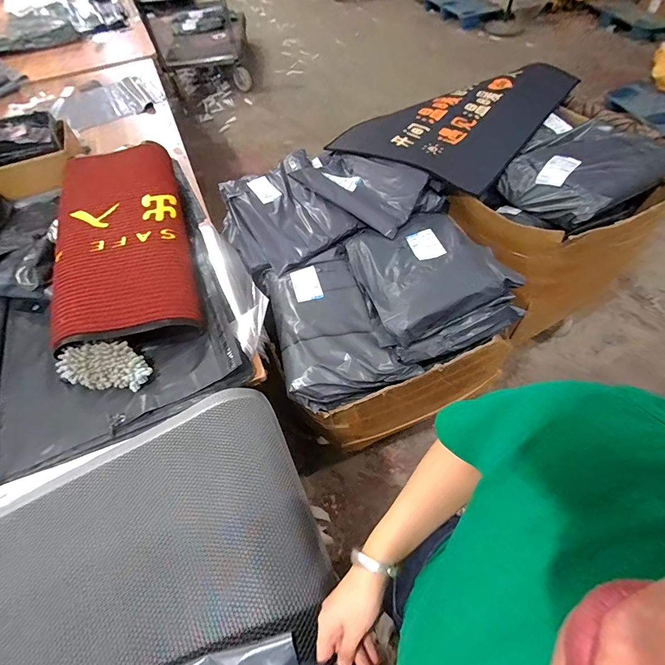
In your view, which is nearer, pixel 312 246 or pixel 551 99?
pixel 312 246

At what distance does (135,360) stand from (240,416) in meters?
0.25

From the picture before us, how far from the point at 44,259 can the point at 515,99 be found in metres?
1.57

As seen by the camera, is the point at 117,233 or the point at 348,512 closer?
the point at 117,233

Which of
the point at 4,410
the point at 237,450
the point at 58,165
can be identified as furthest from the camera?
the point at 58,165

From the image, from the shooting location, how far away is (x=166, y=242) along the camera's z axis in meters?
0.90

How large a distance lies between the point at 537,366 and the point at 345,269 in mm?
1120

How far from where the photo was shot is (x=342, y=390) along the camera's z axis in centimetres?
88.2

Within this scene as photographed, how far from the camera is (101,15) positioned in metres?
1.93

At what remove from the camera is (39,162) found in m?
1.12

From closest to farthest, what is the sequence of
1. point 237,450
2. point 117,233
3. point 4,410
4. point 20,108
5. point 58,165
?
point 237,450, point 4,410, point 117,233, point 58,165, point 20,108

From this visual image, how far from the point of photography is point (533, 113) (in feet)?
3.88

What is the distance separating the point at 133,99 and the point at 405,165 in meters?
1.20

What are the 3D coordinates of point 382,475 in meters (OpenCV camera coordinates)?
(0.195, 0.552, 1.377)

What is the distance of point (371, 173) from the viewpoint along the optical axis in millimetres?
1124

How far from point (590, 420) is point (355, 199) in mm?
1019

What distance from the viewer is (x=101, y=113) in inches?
57.60

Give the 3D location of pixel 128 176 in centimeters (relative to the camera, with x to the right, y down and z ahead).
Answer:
(-60.0, -45.9, 104.8)

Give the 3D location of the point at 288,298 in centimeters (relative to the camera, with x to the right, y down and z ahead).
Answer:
(-12.5, -9.7, 100.7)

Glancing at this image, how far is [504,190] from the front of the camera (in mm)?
1085

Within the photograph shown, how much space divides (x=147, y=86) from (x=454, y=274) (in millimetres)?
1537

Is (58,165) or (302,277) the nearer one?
(302,277)

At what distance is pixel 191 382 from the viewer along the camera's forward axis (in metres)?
0.76
